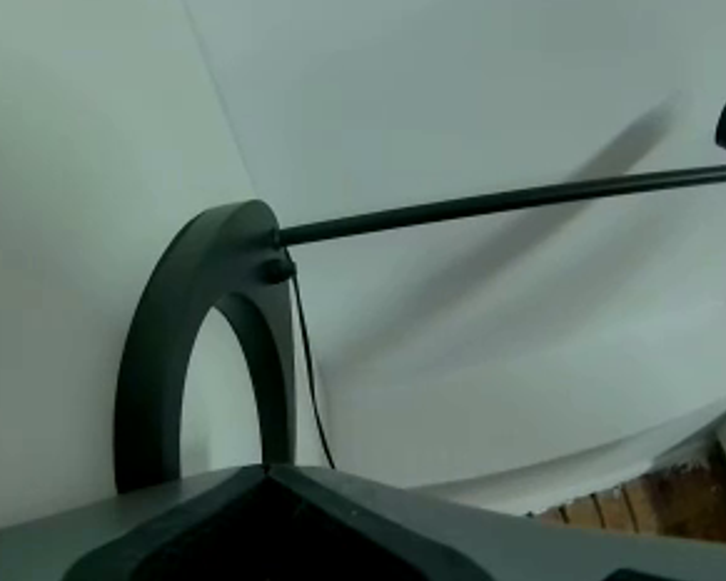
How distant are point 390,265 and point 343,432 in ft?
0.76

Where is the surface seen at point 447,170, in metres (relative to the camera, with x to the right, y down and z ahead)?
(0.068, -0.092, 0.293)

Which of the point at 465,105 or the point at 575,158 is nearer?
the point at 465,105

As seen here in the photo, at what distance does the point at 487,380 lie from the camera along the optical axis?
0.49 metres

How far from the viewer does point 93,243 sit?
83mm

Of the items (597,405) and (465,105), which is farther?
(597,405)

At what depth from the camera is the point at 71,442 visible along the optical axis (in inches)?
2.52

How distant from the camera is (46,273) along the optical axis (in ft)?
0.21

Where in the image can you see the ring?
(188, 337)

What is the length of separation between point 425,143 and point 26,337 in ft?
0.89

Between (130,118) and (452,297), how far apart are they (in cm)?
35.0

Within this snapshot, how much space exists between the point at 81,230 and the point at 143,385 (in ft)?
0.15

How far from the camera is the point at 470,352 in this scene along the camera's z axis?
19.01 inches

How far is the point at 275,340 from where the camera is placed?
188mm

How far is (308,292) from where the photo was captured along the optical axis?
0.36 m

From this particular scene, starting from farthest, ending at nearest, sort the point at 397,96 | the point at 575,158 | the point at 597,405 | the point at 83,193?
1. the point at 597,405
2. the point at 575,158
3. the point at 397,96
4. the point at 83,193

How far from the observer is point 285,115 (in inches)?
9.32

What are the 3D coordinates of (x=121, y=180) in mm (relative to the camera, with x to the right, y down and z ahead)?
(-75, -36, 100)
